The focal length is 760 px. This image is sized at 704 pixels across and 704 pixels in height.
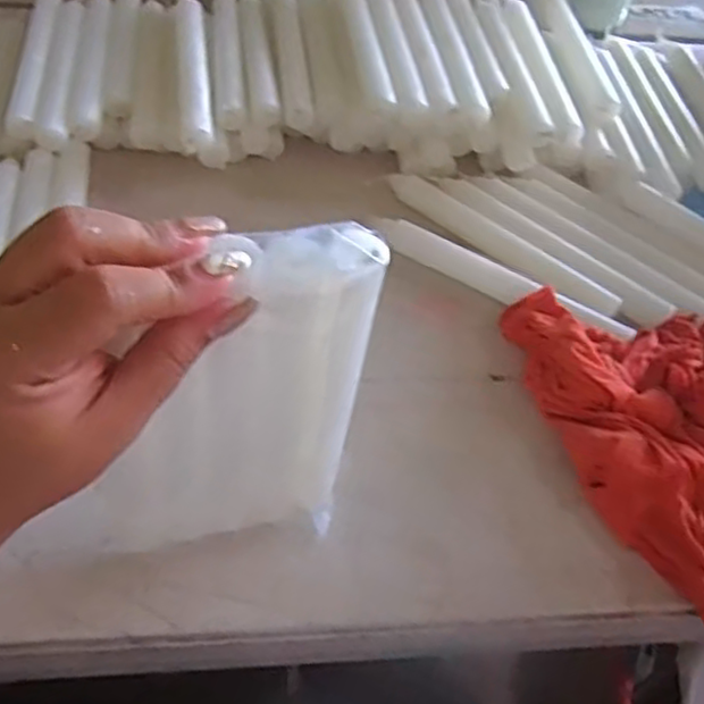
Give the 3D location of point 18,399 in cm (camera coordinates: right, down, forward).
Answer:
(-9.6, 1.3, 22.1)

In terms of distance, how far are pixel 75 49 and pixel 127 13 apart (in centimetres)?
7.8

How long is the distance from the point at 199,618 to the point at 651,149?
486 mm

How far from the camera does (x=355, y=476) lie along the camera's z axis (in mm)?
446

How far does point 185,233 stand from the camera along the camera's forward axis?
24.7 cm

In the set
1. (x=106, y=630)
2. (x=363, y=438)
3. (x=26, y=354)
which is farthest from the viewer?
(x=363, y=438)

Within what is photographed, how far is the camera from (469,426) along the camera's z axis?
47.7 centimetres

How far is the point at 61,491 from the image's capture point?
0.262 meters

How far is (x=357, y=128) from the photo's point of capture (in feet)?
1.907

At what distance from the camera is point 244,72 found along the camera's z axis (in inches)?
23.62

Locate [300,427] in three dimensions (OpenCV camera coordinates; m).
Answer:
(-0.022, 0.032, 0.335)

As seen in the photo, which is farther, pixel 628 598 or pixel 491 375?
pixel 491 375

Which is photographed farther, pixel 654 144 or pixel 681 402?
pixel 654 144

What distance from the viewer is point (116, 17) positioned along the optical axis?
0.663m

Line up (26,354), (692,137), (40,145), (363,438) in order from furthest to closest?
(692,137), (40,145), (363,438), (26,354)

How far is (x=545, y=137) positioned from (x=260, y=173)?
22.3 centimetres

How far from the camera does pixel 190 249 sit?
0.809ft

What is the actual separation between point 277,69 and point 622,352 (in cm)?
34.9

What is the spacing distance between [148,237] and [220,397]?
0.298 feet

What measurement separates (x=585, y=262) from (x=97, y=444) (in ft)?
1.343

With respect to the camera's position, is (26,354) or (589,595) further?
(589,595)

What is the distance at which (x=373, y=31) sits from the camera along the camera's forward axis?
61.4 centimetres

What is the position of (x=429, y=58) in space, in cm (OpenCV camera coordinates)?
(6.2, -23.2, 58.5)
